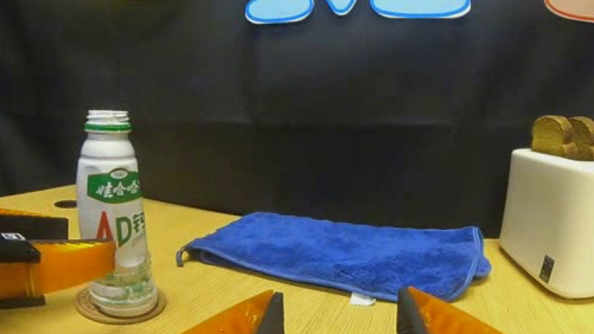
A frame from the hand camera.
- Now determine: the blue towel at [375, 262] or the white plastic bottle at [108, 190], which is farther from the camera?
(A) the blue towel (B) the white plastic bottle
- A
